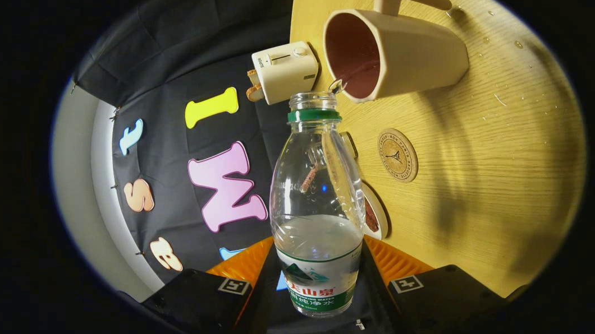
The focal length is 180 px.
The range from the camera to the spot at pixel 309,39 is 39 centimetres.
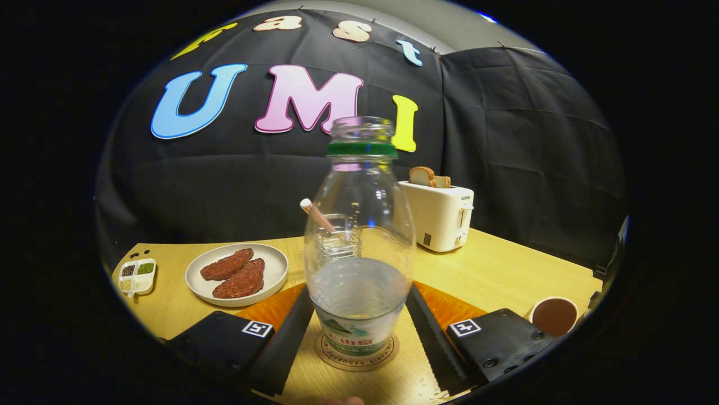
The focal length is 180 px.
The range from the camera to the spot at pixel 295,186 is 48 centimetres.
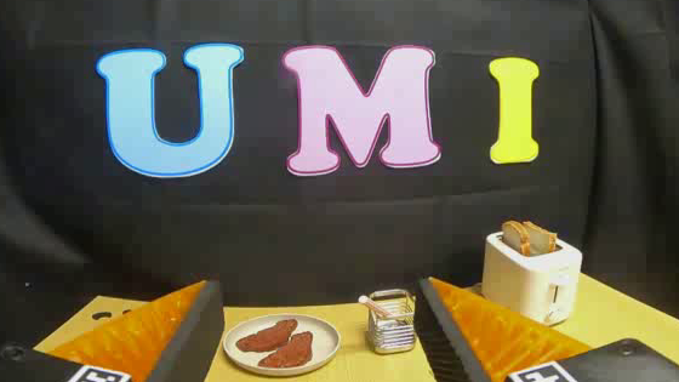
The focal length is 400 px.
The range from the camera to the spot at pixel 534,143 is 93 centimetres.
